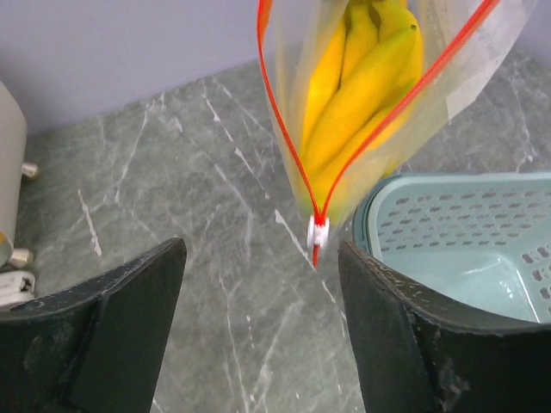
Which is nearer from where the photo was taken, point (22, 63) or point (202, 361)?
point (202, 361)

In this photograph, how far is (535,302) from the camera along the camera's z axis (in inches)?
16.68

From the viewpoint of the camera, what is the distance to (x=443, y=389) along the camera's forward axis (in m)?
0.066

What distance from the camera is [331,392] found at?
1.200 feet

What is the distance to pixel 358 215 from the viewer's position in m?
0.276

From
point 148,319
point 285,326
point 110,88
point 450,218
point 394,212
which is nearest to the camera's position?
point 148,319

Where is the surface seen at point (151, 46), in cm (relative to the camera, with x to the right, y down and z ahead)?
(-17.7, -23.3, 47.9)

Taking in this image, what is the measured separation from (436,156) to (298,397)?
0.398 m

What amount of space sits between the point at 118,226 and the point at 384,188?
1.099 feet

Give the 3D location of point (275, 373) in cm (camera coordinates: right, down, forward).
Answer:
(0.0, 18.3, 37.1)

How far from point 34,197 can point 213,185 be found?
23.9 cm

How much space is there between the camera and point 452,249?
44.1 centimetres

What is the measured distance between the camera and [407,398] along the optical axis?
3.22 inches

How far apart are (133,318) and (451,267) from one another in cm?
43.4

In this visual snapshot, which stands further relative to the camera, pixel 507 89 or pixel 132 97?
pixel 507 89

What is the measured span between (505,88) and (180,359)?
27.04 inches

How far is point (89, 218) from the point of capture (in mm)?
438

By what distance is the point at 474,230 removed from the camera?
393mm

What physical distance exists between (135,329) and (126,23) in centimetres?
46.1

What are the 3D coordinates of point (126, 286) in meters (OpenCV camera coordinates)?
(-0.043, 0.023, 0.097)

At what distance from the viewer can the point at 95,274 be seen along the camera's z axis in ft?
1.334

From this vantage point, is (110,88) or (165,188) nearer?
(165,188)

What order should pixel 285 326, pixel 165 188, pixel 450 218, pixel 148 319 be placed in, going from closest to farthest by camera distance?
1. pixel 148 319
2. pixel 450 218
3. pixel 285 326
4. pixel 165 188
